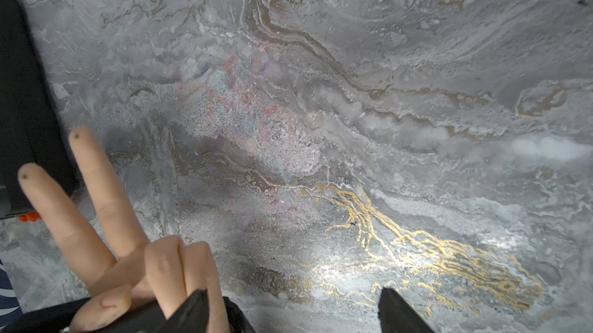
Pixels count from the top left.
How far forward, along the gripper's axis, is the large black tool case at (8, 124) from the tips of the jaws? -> 21.3 cm
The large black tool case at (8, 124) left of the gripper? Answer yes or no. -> Yes
